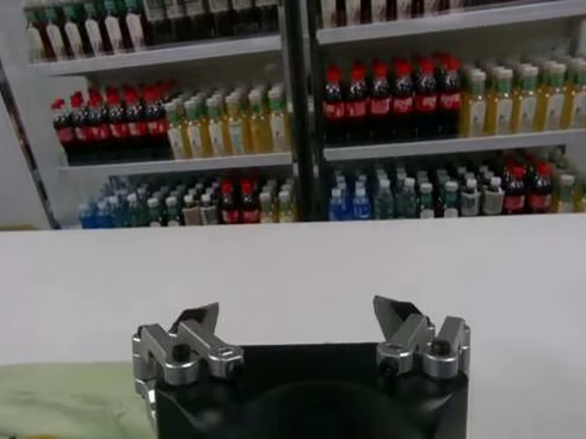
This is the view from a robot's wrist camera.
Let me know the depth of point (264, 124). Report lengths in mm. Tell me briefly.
The camera is separated from point (264, 124) by 1317 millimeters.

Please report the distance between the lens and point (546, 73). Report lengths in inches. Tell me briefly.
Point (546, 73) appears at a camera distance of 45.6 inches.

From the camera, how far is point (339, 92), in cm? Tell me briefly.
Along the camera's viewing axis, point (339, 92) is 124.5 centimeters out.

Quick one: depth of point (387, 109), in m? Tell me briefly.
Relative to the camera, point (387, 109) sits at a depth of 1.248 meters.

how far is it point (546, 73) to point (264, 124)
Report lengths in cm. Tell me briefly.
A string stretched from point (546, 73) to point (264, 124) would measure 85.6 centimeters.

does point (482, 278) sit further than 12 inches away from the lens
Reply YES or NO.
YES

